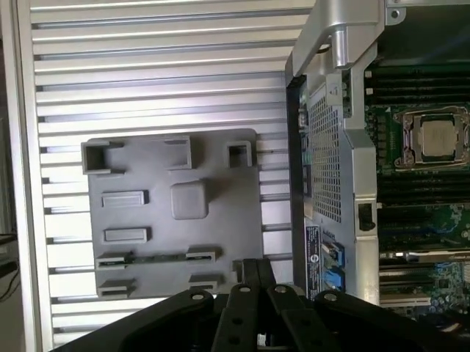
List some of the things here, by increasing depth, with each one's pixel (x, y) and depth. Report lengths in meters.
silver CPU processor: [431, 138], 0.349 m
green motherboard: [417, 118], 0.350 m
metal computer server: [378, 106], 0.354 m
gray plastic tray: [171, 214], 0.368 m

